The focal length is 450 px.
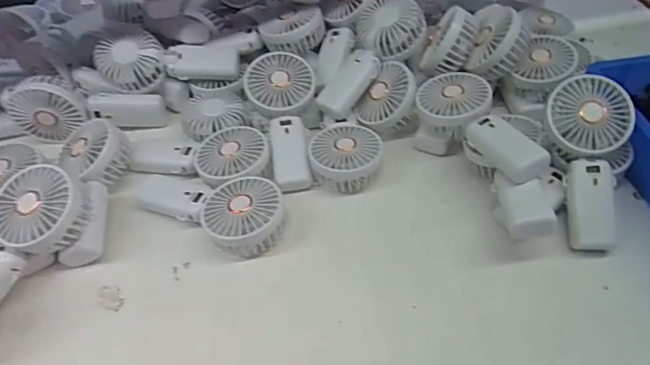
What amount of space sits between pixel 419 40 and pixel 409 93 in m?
0.08

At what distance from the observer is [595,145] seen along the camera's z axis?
0.46 m

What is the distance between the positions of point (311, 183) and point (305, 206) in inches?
1.24

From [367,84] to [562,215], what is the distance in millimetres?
282

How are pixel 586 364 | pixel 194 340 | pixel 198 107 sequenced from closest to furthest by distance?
1. pixel 586 364
2. pixel 194 340
3. pixel 198 107

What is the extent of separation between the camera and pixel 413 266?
449 millimetres

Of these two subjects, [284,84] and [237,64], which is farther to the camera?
[237,64]

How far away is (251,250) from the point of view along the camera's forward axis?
48.6 cm

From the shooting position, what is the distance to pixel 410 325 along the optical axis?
420 mm

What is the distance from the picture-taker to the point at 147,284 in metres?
0.49

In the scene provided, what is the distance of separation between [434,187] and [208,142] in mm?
283

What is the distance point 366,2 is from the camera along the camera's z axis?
621mm

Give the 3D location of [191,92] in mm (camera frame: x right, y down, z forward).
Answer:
(-189, -127, 666)

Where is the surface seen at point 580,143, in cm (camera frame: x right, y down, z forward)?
(27.0, -4.1, 46.5)

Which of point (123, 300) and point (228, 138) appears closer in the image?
point (123, 300)

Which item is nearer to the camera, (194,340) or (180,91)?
(194,340)

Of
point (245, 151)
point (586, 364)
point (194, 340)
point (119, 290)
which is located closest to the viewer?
point (586, 364)

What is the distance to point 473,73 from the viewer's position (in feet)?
1.88

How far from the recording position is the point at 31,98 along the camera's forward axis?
0.61m

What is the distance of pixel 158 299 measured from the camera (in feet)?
1.56

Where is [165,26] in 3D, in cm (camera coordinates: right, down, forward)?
(-22.9, -22.6, 68.4)

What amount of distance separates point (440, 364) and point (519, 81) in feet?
1.22

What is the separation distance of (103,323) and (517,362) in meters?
0.40
